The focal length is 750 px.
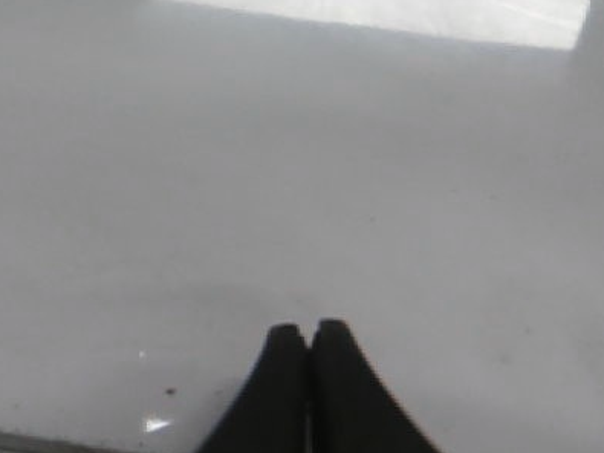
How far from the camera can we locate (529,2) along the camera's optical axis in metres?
0.174

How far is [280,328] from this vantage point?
4.37 inches

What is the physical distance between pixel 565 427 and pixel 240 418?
9.7cm

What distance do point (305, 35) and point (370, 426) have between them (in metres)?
0.108

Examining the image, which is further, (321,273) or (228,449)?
(321,273)

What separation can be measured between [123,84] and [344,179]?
54 millimetres

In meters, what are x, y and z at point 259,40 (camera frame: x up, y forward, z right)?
(0.043, 0.169, -0.010)

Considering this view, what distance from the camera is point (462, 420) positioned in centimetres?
15.8

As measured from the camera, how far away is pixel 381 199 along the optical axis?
168 millimetres

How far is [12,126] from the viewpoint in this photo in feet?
0.536

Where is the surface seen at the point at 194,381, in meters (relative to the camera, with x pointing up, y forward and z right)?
(-0.031, 0.153, -0.021)

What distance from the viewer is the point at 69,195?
16.3cm

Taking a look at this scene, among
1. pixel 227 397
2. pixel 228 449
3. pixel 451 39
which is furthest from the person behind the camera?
pixel 451 39

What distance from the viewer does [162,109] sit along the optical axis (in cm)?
16.6

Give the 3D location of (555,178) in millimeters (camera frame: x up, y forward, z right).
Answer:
(11, 171, 58)

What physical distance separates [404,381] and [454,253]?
0.100 ft

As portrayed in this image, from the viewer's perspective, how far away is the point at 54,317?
0.157 metres

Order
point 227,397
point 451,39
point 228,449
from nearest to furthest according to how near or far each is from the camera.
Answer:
point 228,449, point 227,397, point 451,39

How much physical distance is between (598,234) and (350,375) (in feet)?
0.321

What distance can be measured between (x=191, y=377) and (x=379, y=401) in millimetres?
72

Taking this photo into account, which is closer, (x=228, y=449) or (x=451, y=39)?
(x=228, y=449)

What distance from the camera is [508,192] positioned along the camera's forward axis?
0.170 meters
